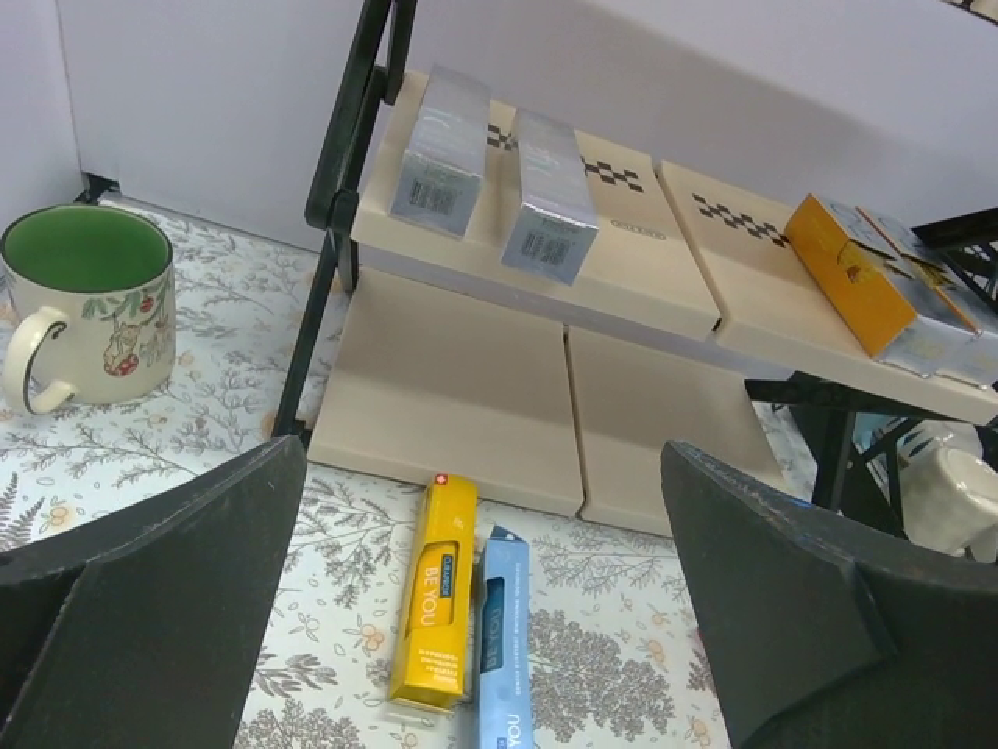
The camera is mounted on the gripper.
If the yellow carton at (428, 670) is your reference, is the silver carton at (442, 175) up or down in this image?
Up
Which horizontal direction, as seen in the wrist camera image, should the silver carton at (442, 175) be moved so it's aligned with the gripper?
Right
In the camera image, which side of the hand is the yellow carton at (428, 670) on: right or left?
Left
